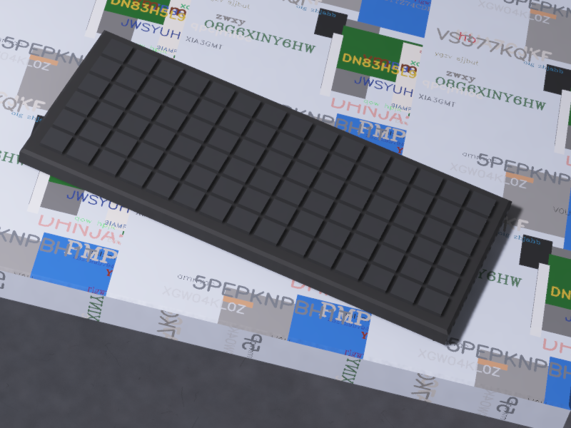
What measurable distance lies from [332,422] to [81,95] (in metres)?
1.073

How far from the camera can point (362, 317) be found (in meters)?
1.563

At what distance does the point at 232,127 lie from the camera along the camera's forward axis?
5.342ft

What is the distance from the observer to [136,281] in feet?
5.085

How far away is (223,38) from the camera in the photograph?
170.5cm

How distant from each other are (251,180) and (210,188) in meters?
0.028

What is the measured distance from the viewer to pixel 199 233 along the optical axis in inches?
62.01

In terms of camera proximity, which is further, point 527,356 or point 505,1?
point 505,1

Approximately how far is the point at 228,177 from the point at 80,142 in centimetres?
9.9

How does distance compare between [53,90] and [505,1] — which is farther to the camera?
[505,1]

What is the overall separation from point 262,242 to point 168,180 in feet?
0.244

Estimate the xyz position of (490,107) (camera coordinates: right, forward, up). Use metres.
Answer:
(0.143, 1.707, 0.074)

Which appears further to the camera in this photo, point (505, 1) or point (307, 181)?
point (505, 1)

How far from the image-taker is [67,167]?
158.4 centimetres

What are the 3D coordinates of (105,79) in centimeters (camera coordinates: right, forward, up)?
(-12.0, 164.0, 9.0)

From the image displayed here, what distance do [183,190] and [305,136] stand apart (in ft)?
0.329

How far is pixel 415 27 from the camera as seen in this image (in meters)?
1.746

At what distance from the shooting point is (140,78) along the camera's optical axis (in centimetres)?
164.3

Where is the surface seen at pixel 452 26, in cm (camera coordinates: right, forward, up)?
(11.9, 175.4, 13.4)

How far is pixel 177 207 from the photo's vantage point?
1578 millimetres

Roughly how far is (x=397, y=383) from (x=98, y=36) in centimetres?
33.1
